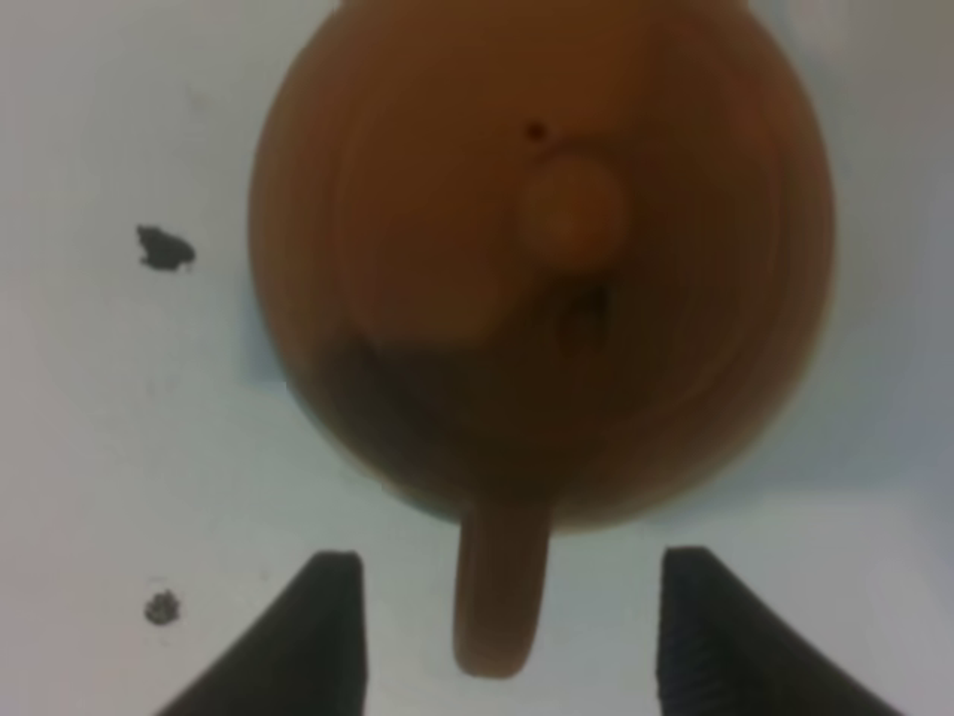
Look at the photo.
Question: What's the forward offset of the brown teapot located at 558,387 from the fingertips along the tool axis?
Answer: Still 0.5 in.

